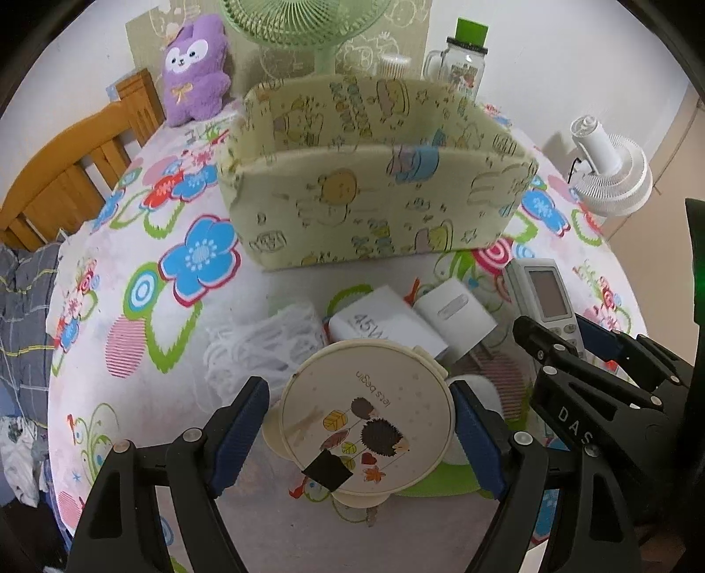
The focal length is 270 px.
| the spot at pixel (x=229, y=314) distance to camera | 18.1 centimeters |
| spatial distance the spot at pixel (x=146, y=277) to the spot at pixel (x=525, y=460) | 28.4 centimeters |
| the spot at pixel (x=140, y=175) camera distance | 26.6 centimeters |
